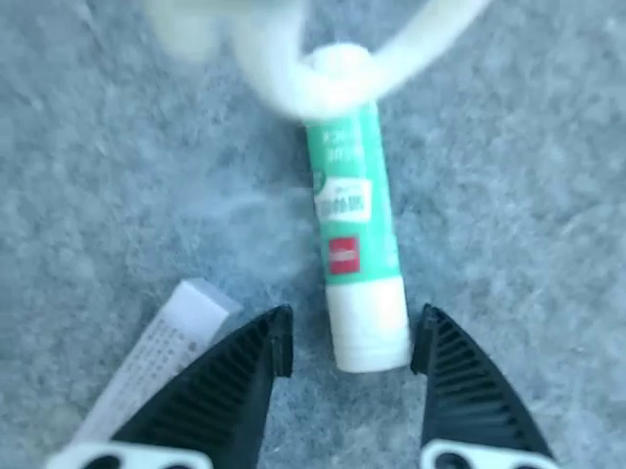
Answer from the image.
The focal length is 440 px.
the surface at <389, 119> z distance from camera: 14.0 centimeters
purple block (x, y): purple block not visible
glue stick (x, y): <352, 225>
